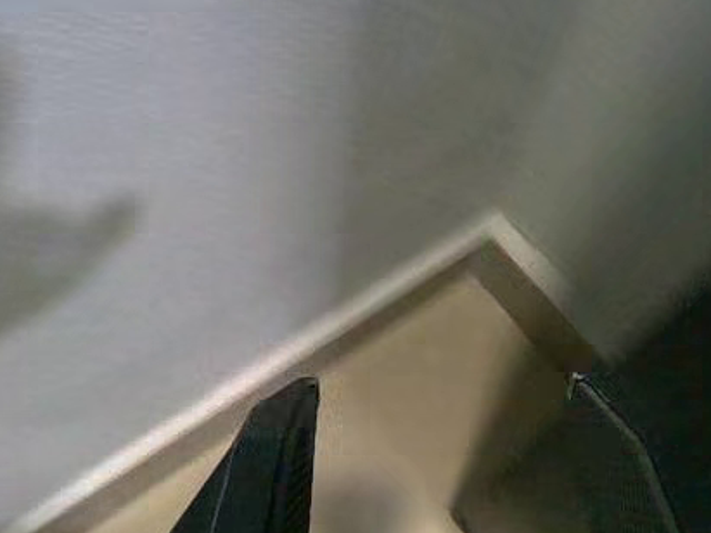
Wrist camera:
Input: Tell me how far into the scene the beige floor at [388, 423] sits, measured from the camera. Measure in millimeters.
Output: 812
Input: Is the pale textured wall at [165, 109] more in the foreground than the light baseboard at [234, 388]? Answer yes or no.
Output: Yes.
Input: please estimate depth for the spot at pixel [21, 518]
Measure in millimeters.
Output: 656
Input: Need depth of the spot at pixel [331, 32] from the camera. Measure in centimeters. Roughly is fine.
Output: 40
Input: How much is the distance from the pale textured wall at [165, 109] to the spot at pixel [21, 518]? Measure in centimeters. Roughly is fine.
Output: 48
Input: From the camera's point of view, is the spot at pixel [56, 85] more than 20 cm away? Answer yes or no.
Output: Yes.
